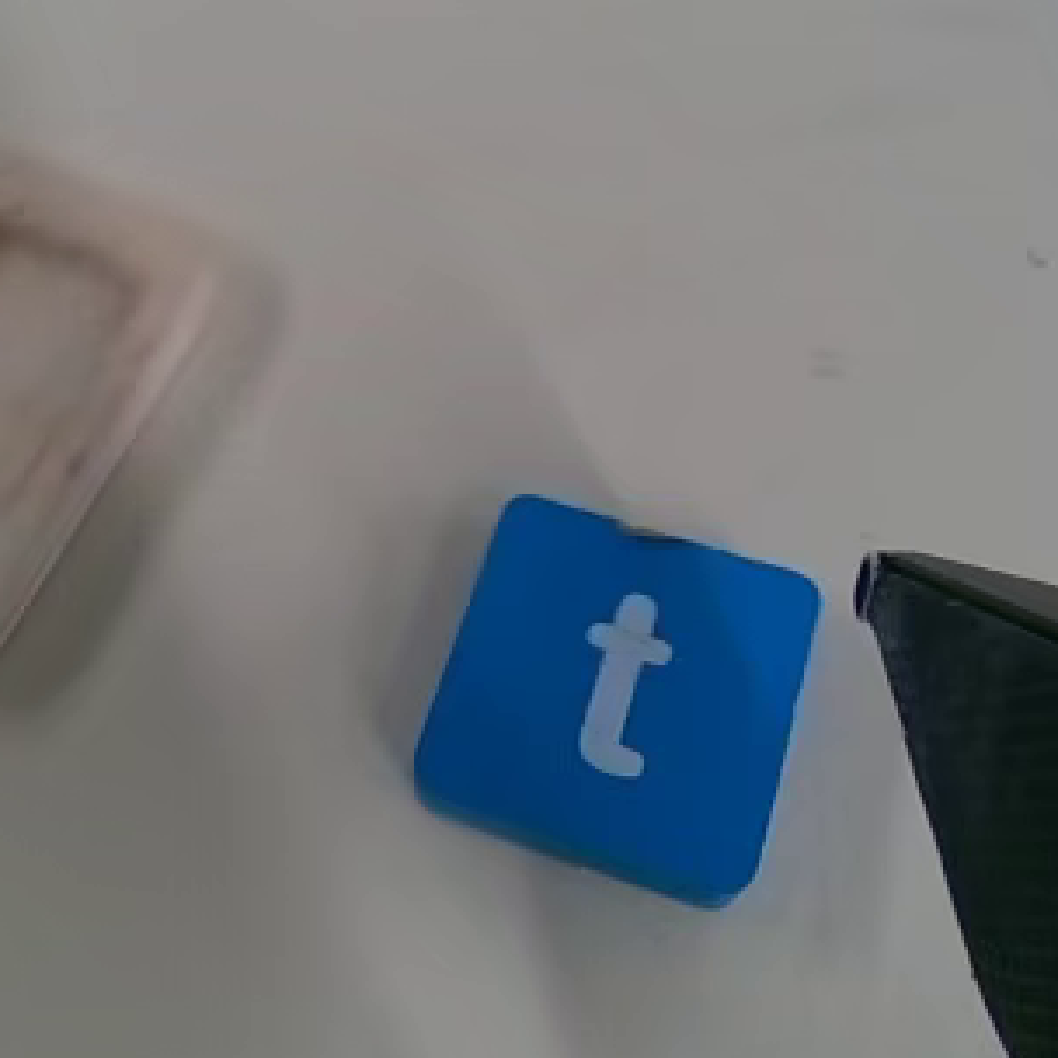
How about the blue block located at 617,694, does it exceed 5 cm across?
Nope

